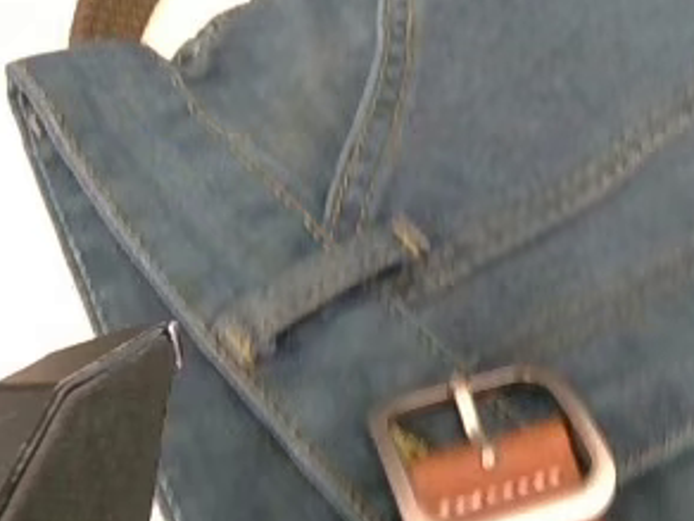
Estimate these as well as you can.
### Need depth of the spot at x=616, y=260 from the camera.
21.2 centimeters

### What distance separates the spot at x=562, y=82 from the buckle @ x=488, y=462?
11.5 centimeters

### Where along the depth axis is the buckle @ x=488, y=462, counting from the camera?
16.9 centimeters

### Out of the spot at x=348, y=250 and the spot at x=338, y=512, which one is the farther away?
The spot at x=348, y=250

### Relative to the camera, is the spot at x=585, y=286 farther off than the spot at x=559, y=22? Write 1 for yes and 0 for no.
0

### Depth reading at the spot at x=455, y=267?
22.2 centimeters

